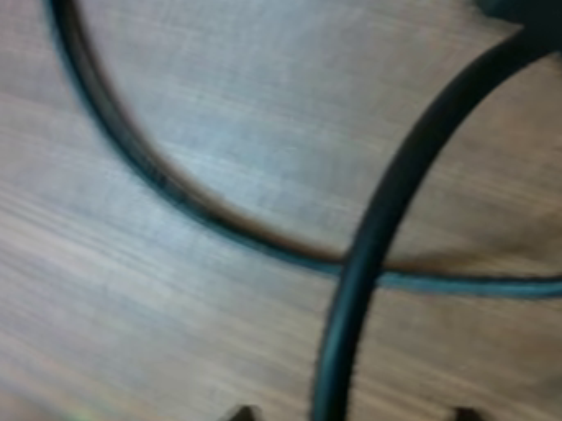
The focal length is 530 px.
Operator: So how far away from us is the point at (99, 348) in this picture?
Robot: 0.241 m
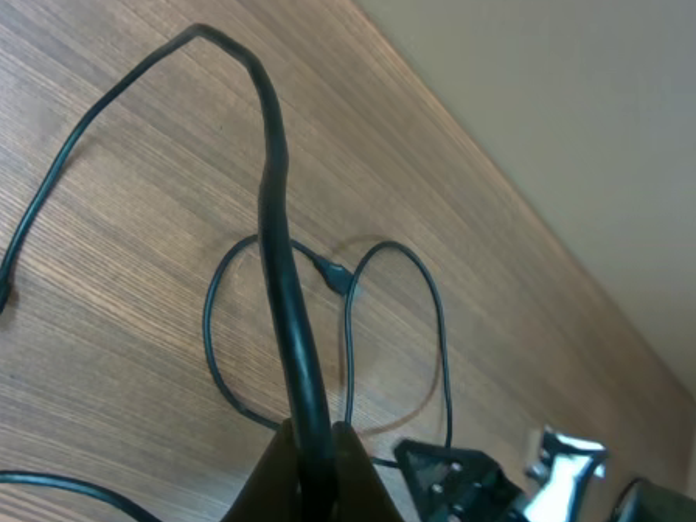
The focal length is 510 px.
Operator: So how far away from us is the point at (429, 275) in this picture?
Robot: 0.550 m
